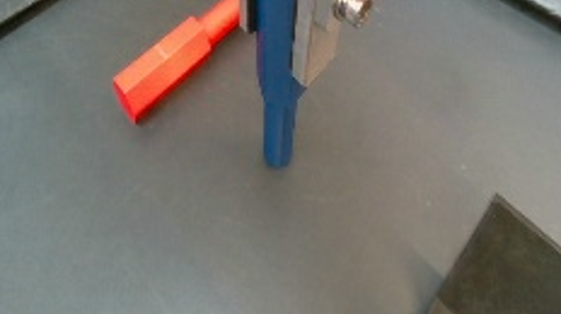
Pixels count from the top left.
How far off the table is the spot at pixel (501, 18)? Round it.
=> 0 cm
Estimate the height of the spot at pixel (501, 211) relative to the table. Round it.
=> 4 cm
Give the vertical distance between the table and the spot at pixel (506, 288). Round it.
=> 2 cm
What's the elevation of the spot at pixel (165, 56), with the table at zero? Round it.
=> 2 cm
